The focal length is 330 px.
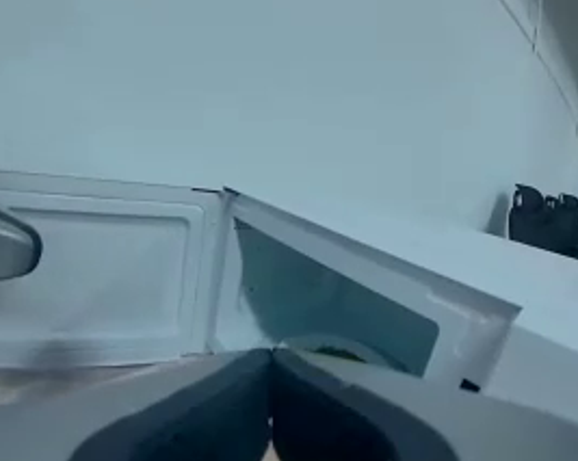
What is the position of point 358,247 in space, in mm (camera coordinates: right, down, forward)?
(54, 14, 252)

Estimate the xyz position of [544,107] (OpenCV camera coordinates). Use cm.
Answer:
(192.9, -87.3, 200.5)

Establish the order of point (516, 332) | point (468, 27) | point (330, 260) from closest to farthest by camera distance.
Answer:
point (516, 332) → point (330, 260) → point (468, 27)

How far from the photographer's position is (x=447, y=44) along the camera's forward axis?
113.7 centimetres

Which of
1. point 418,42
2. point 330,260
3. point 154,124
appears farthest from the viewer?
point 418,42

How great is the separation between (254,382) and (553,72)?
3153mm

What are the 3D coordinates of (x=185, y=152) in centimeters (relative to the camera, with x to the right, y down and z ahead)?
(-22.8, -16.9, 68.1)

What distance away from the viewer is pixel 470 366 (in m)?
0.18

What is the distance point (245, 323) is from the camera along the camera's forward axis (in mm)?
467

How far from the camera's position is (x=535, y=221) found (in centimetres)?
182.9

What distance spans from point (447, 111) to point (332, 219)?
119.5cm

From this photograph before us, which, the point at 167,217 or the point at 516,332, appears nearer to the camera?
the point at 516,332

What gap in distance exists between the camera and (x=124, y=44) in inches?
21.22

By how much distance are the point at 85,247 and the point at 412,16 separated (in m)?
1.22

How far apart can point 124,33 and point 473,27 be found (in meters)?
1.47

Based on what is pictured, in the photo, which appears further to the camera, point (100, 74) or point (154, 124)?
point (154, 124)

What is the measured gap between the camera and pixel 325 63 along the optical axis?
0.83 m

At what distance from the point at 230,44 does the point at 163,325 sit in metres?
0.61

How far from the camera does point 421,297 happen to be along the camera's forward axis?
20.8 cm

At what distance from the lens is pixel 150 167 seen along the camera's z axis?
0.65 m

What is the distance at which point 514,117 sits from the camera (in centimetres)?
168.4

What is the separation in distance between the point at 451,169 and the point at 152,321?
4.482 feet
